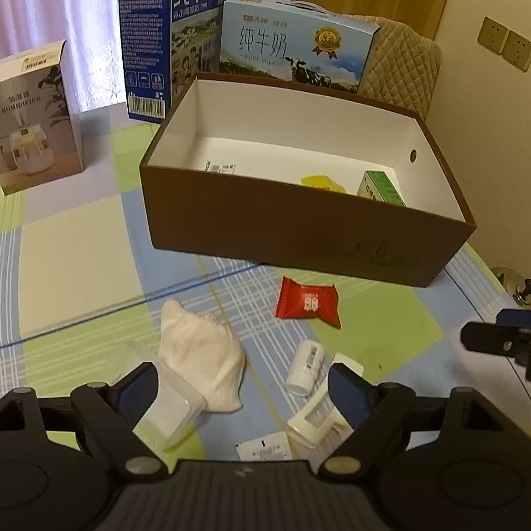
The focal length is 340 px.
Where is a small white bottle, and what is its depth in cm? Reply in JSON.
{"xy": [305, 368], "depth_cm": 28.8}
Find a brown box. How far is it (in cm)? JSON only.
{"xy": [298, 233], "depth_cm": 33.2}
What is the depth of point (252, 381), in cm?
30.4
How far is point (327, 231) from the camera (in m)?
0.324
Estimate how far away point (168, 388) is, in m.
0.275
